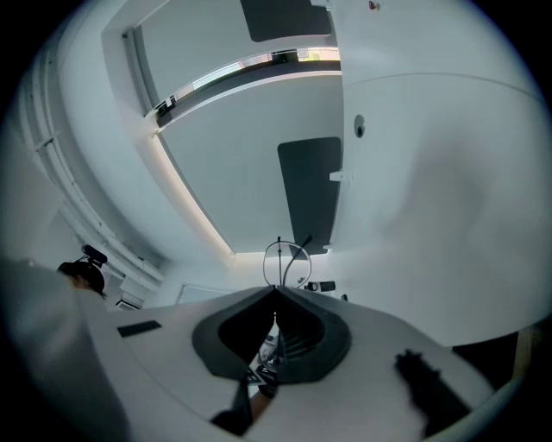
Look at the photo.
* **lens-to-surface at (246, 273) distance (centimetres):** 129.3
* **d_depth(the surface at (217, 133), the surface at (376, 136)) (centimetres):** 35.7
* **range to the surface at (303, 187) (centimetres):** 57.4
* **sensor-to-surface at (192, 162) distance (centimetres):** 70.6
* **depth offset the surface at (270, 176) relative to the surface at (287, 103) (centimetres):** 29.5
